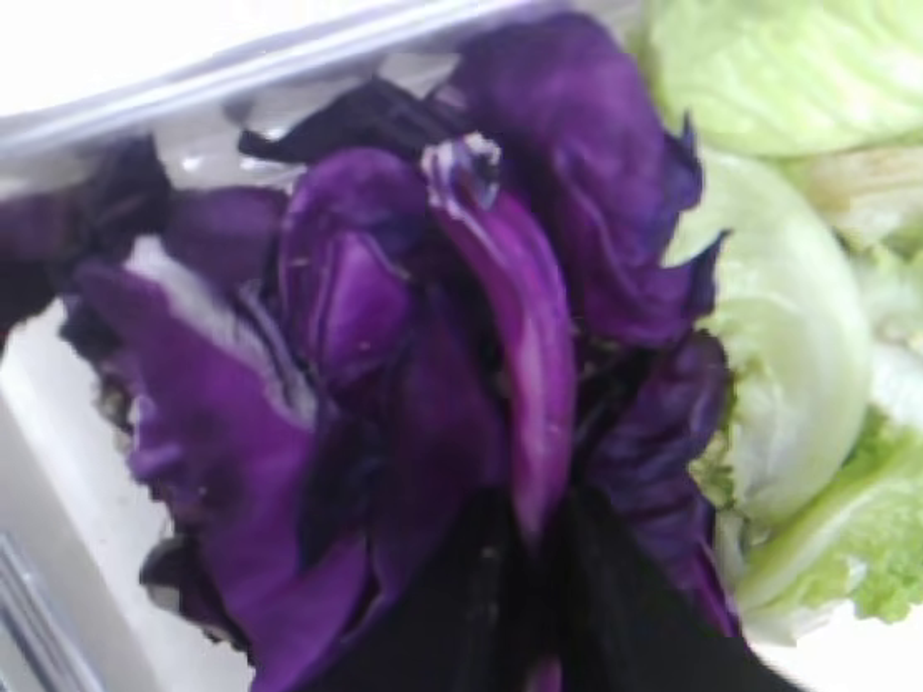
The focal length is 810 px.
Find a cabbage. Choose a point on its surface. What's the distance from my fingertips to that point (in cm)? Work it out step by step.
Where the fingertips would meet: at (539, 548), depth: about 12.1 cm
Cabbage: at (787, 319), depth: about 12.9 cm
Ahead = object depth - fingertip depth = 12.9 - 12.1 = 0.8 cm
Right of the fingertips: about 3.9 cm
Down from the fingertips: about -3.4 cm
Straight-line distance = sqrt(ahead^2 + right^2 + down^2) = sqrt(0.8^2 + 3.9^2 + (-3.4)^2) = 5.2 cm
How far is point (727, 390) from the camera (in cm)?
13.5
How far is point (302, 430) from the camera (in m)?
0.120
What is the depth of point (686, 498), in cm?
13.9
